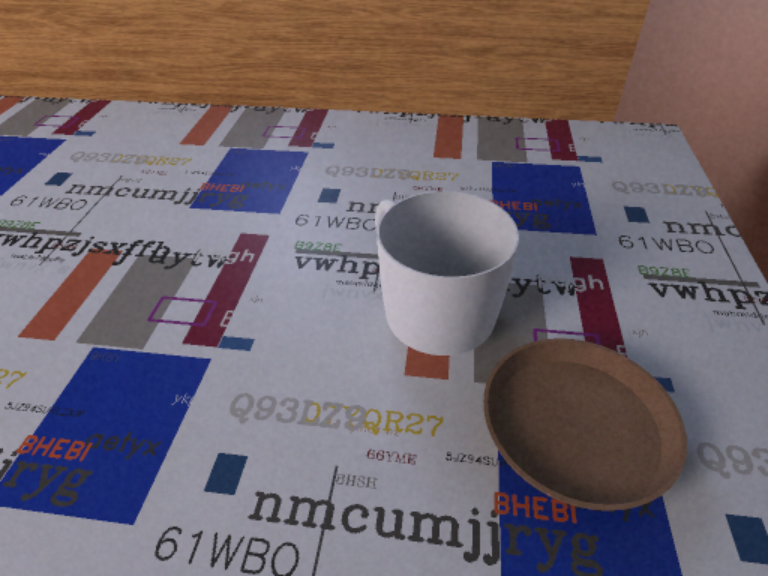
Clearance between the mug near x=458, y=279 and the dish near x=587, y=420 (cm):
2 cm
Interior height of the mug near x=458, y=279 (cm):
7 cm
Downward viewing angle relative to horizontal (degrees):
44 deg
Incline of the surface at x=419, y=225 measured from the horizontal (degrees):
88 deg
